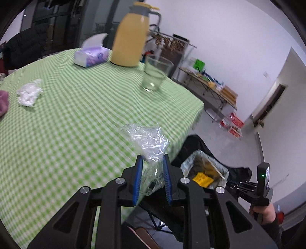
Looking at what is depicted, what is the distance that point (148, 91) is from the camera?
1.175 feet

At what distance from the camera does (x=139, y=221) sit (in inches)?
25.81

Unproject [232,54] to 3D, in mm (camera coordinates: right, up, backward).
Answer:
(1429, 1317, -1398)

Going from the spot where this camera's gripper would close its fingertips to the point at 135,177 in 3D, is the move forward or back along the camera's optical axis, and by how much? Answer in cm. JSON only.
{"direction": "back", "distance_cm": 4.6}

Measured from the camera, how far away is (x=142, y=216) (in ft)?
2.271

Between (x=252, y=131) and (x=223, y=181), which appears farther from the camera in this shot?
(x=252, y=131)

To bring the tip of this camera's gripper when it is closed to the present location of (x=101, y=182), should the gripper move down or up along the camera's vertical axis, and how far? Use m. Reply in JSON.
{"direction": "down", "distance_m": 0.044}

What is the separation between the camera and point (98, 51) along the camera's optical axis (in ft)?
1.186

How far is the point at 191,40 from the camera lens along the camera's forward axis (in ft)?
5.579

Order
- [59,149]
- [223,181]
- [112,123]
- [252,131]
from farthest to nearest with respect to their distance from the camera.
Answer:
[252,131], [223,181], [112,123], [59,149]

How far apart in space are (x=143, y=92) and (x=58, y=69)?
0.356 m

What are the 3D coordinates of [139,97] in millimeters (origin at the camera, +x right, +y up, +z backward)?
(-35, 89, -319)

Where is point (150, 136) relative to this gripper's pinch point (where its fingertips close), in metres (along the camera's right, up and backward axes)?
(-0.002, 0.026, -0.009)

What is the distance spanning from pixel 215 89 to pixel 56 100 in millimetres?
1973

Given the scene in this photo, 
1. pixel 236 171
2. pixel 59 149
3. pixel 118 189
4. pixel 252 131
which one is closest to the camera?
pixel 118 189

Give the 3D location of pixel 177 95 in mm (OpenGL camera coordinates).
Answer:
(93, 121, -403)

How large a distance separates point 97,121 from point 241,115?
2.455m

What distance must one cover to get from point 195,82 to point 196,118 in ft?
6.645

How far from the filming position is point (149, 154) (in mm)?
125

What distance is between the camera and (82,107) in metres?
0.229

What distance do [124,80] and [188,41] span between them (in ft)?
7.171

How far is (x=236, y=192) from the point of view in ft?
0.727

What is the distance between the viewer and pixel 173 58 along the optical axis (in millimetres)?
1834

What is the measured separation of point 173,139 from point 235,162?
1680 mm

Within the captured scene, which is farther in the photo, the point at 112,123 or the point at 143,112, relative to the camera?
the point at 143,112

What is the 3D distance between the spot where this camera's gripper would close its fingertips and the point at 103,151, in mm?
97

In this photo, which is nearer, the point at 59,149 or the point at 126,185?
the point at 126,185
